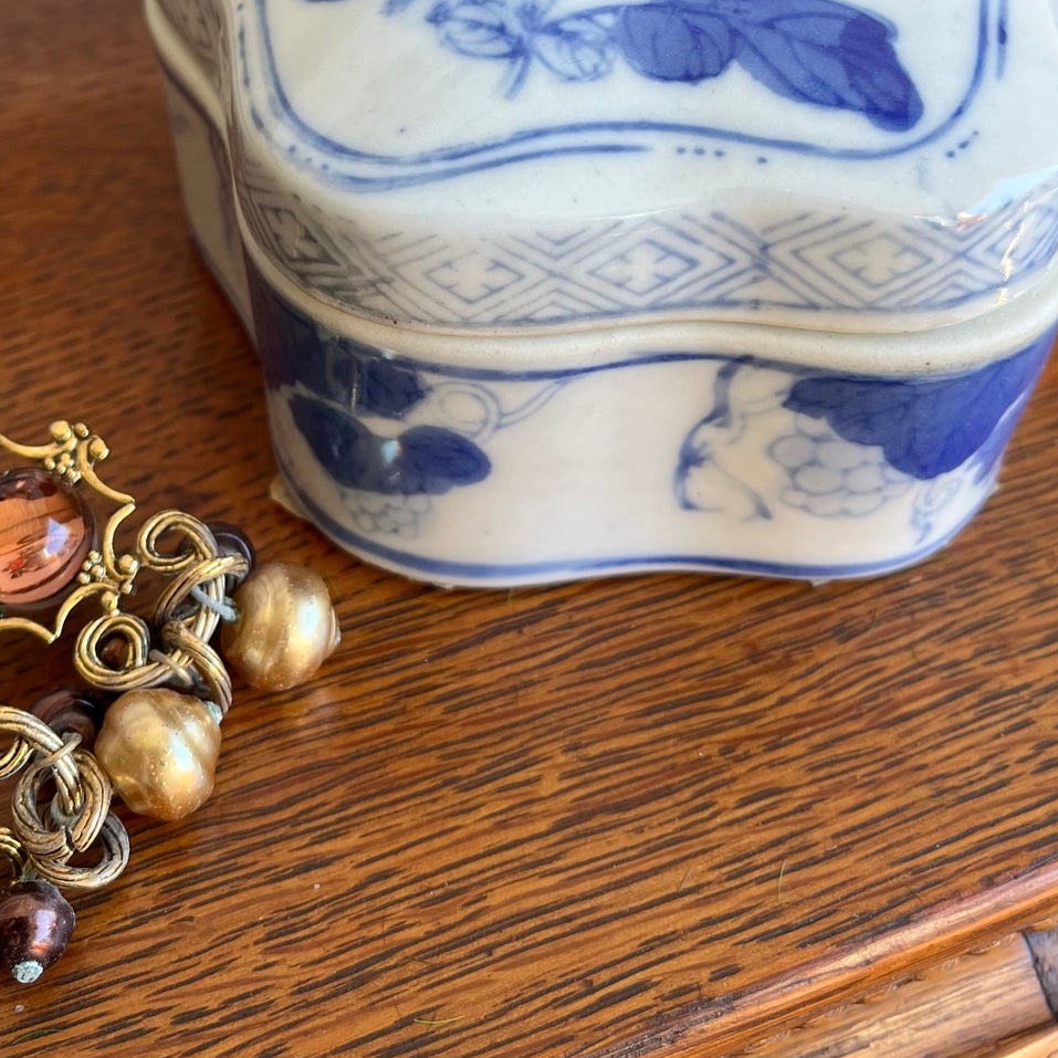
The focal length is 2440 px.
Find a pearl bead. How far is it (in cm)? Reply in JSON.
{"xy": [281, 627], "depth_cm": 24.1}
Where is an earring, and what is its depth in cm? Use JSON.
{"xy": [83, 558], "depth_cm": 24.2}
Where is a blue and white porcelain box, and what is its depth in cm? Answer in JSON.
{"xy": [630, 131], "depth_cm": 22.8}
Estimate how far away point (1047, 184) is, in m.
0.229
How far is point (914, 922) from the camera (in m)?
0.229
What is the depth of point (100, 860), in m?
0.228
